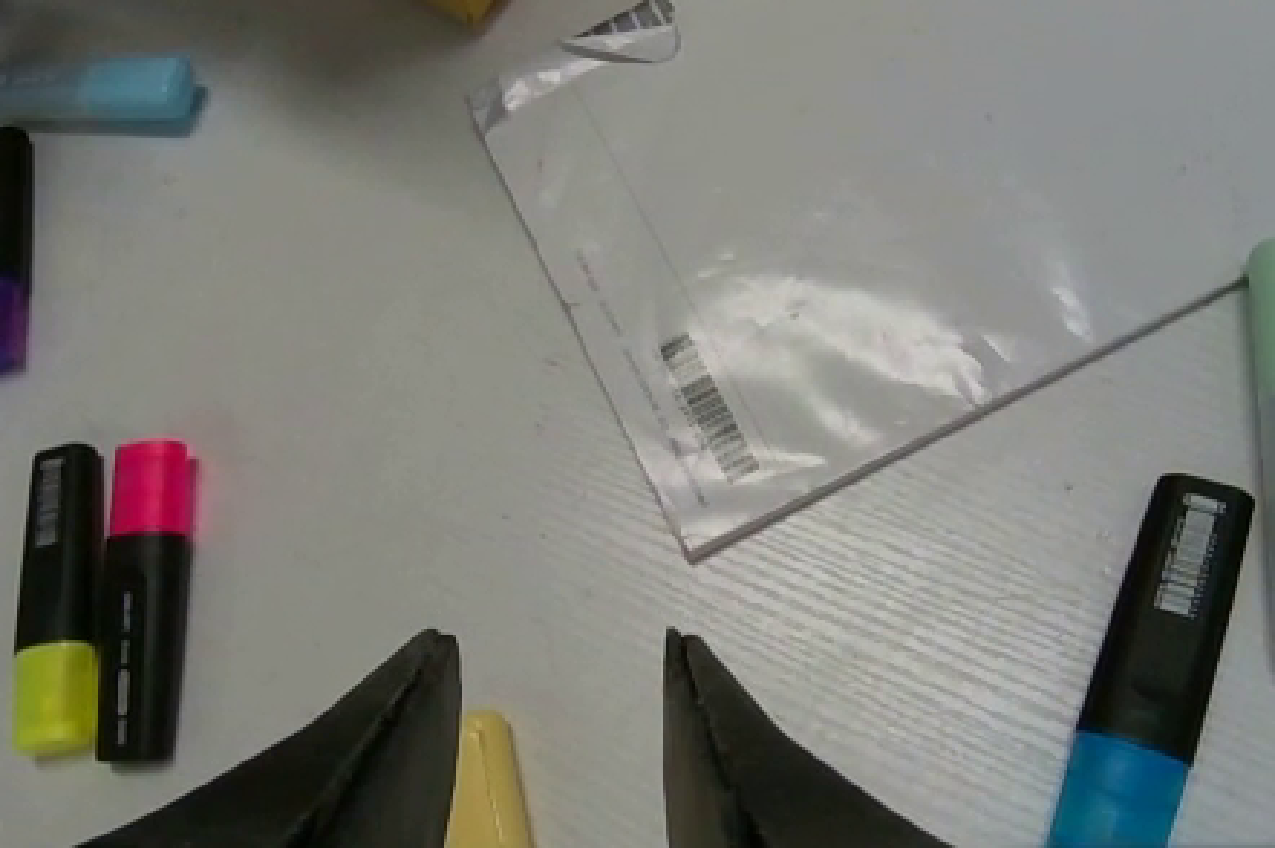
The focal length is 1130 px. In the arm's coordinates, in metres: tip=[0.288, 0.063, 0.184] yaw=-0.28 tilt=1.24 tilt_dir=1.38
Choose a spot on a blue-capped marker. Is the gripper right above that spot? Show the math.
Blue-capped marker: at (1161, 656)
Spot straight below the gripper: (741, 802)
Offset right in the image ~ 0.107 m
Offset up in the image ~ 0.032 m
Image right, in the arm's axes = (cos(yaw), sin(yaw)) = (cos(-0.28), sin(-0.28)) = (0.961, -0.276)
Image up, in the arm's axes = (-sin(yaw), cos(yaw)) = (0.276, 0.961)
Move = offset right * image right + offset up * image up = 0.107 * (0.961, -0.276) + 0.032 * (0.276, 0.961) = (0.112, 0.001) m
New position = tip + move = (0.288, 0.063) + (0.112, 0.001) = (0.400, 0.064) m
Distance to move = sqrt(0.112**2 + 0.001**2) = 0.112 m
Lined up (within 0.02 m)? 0.112 >= 0.02, so no
